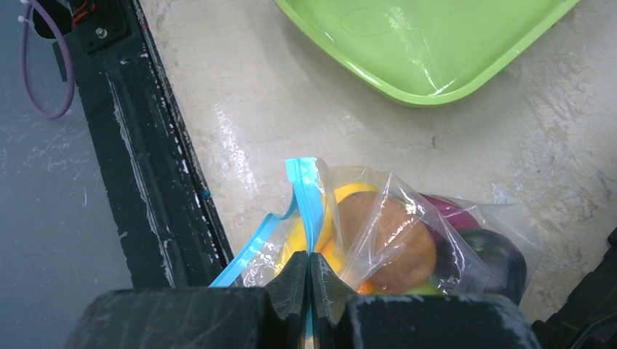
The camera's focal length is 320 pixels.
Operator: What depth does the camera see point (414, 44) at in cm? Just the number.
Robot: 35.0
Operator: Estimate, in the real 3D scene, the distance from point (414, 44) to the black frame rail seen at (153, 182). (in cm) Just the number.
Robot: 34.8
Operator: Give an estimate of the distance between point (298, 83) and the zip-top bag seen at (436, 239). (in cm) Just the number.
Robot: 24.8
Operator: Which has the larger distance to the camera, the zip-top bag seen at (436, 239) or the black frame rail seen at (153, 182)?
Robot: black frame rail
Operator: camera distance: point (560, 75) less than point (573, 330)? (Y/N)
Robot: N
